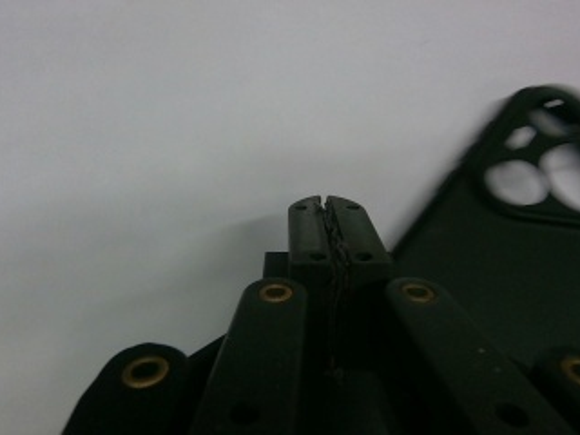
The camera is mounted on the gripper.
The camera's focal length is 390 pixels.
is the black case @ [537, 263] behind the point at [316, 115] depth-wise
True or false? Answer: false
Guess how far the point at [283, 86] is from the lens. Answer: 16cm
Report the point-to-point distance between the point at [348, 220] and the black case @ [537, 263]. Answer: 7cm
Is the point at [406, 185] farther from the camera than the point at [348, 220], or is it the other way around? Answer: the point at [406, 185]
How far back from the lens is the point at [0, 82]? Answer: 15cm
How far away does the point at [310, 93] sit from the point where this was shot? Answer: 15cm
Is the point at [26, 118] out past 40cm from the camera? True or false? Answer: false
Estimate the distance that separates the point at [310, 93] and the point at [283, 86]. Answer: 1cm
